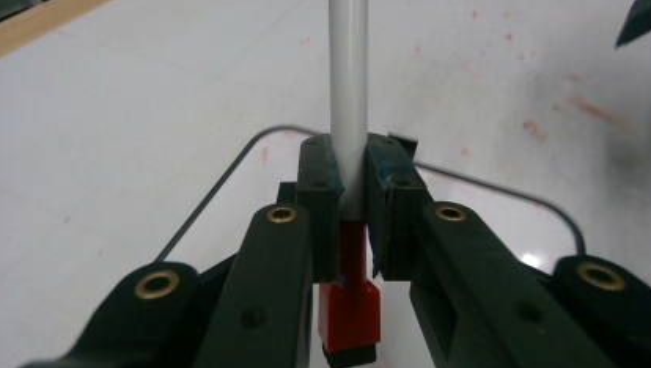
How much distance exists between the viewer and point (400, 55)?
238 millimetres

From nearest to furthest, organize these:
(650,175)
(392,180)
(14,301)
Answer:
(392,180)
(14,301)
(650,175)

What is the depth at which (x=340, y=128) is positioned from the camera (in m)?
0.096

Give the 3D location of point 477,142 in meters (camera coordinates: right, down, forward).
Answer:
(0.083, -0.023, 0.185)

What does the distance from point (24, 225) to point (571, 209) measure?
0.252m

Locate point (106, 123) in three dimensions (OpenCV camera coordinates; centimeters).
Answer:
(-12.7, -3.5, 19.7)

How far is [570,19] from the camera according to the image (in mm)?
267

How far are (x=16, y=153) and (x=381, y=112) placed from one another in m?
0.202

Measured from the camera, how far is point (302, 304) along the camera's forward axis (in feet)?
0.177

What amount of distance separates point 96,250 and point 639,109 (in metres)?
0.301

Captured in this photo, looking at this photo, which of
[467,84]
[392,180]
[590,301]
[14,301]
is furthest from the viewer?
[467,84]

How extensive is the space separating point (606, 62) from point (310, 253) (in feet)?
0.893

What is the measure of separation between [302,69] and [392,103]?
2.59 inches

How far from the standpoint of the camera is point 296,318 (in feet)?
0.166

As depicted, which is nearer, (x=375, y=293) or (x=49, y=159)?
(x=375, y=293)

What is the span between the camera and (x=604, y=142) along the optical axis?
0.185 meters

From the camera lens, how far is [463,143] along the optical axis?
0.606 ft

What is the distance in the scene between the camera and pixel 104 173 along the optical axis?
17.3cm

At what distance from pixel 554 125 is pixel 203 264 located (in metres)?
0.201

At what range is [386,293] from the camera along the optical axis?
0.425 feet

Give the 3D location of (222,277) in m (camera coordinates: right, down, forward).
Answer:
(-0.022, 0.020, 0.071)

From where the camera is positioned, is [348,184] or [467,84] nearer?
[348,184]
